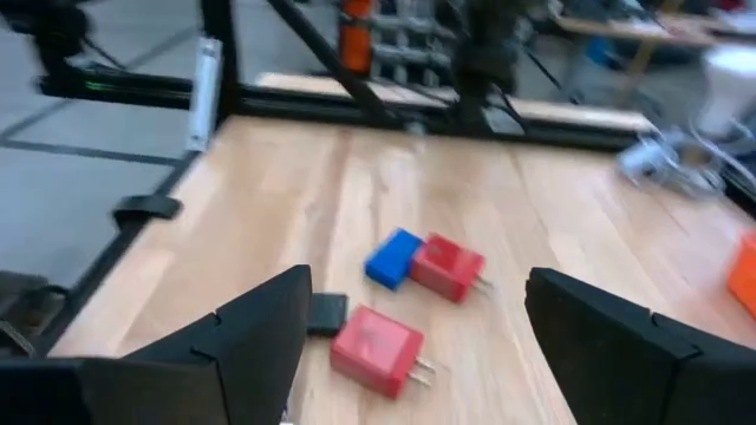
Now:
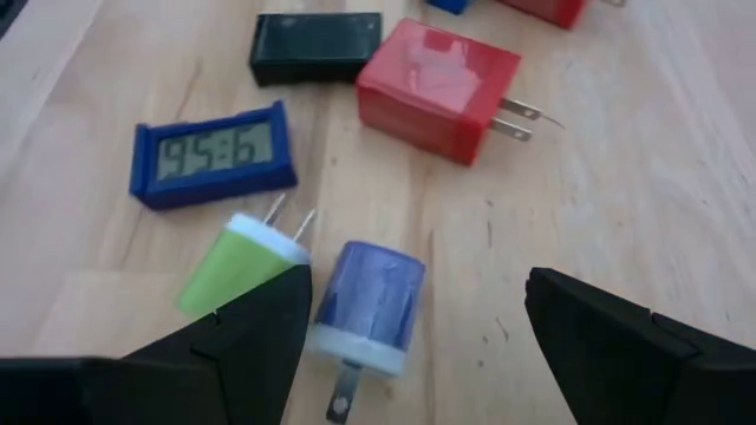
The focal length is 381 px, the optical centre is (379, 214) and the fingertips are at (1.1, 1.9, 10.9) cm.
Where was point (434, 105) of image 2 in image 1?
[373, 366]
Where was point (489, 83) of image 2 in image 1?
[406, 352]
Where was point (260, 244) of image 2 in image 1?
out of view
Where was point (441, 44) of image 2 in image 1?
[379, 325]
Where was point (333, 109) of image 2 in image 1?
[313, 355]
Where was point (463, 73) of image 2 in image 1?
[391, 345]
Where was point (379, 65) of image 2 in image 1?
[344, 338]
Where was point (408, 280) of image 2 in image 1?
out of view
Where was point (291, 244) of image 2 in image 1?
out of view
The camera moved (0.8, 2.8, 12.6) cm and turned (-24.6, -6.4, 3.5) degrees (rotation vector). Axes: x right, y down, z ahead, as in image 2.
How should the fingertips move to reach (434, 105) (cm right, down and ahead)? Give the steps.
Match in image 1: (373, 366)
Lens distortion: small
Without the rotation = (373, 366) rotated by (24.6, 6.4, -3.5) degrees = (419, 194)
Shift in y = 194 - 105 = 89 px
Pixels from centre = 194 - 214 = -20 px
Depth = (focal length · move down - pixels from centre · move ahead) / shift = (381 · 2.8 - (-20) · 12.6) / 89 = (1066.8 - (-252)) / 89 = 1318.8 / 89 = 14.8 cm
Right of the camera = (x - centre x) · depth / focal length = (434 - 379) · 14.8 / 381 = 2.1 cm
Down from the camera = (y - centre y) · depth / focal length = (105 - 214) · 14.8 / 381 = -4.2 cm
Offset = (right, down, depth) - fingertips = (2.1, -4.2, 14.8) - (1.1, 1.9, 10.9) = (1.0, -6.1, 3.9) cm
If I closed now, would that point be between the fingertips? no
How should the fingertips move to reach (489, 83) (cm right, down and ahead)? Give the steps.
Match in image 1: (406, 352)
Lens distortion: small
Without the rotation = (406, 352) rotated by (24.6, 6.4, -3.5) degrees = (450, 180)
Shift in y = 180 - 83 = 97 px
Pixels from centre = 180 - 214 = -34 px
Depth = (focal length · move down - pixels from centre · move ahead) / shift = (381 · 2.8 - (-34) · 12.6) / 97 = (1066.8 - (-428.4)) / 97 = 1495.2 / 97 = 15.4 cm
Right of the camera = (x - centre x) · depth / focal length = (489 - 379) · 15.4 / 381 = 4.4 cm
Down from the camera = (y - centre y) · depth / focal length = (83 - 214) · 15.4 / 381 = -5.3 cm
Offset = (right, down, depth) - fingertips = (4.4, -5.3, 15.4) - (1.1, 1.9, 10.9) = (3.3, -7.2, 4.5) cm
If I closed now, would that point be between the fingertips? no
